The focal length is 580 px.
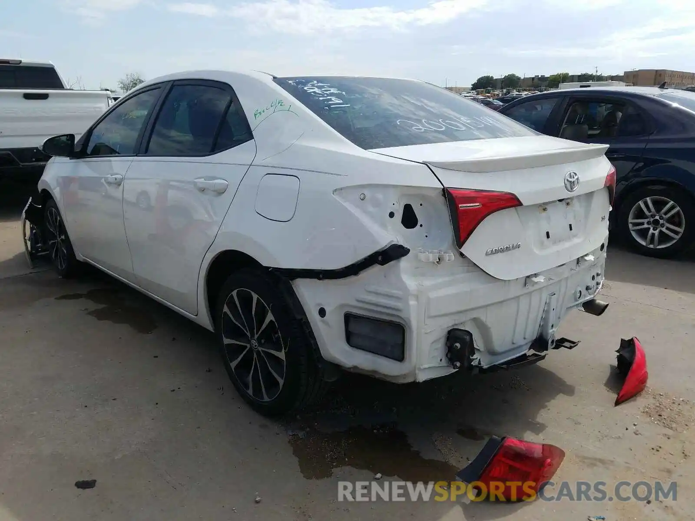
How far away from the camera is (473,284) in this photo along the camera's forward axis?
7.73 ft

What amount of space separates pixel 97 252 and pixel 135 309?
1.71 feet

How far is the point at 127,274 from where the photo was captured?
404 centimetres

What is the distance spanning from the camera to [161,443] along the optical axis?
2.81 metres

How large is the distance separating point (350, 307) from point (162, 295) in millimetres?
1732

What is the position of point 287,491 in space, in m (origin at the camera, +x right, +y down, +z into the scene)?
(-0.26, 0.99, 2.48)

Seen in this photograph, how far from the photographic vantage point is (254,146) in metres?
2.86

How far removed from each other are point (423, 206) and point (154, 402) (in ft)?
6.26

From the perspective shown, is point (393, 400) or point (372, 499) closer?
point (372, 499)

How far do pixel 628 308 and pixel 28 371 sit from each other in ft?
13.8

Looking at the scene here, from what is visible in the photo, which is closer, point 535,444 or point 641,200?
point 535,444

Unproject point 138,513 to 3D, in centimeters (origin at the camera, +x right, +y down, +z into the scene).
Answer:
(-85, 103, 236)

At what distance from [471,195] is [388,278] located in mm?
465

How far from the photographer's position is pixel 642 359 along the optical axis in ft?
10.9

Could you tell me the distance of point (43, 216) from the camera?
214 inches

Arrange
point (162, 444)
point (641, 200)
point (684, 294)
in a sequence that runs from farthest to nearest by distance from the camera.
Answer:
1. point (641, 200)
2. point (684, 294)
3. point (162, 444)

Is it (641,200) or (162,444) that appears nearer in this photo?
(162,444)

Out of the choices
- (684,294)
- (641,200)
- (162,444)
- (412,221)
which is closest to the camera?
(412,221)

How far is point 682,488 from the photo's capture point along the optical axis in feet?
8.10

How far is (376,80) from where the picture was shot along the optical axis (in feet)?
11.1

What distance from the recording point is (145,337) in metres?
4.02

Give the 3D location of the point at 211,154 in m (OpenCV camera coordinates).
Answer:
(-0.72, -0.56, 3.10)

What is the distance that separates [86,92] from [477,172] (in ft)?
22.8
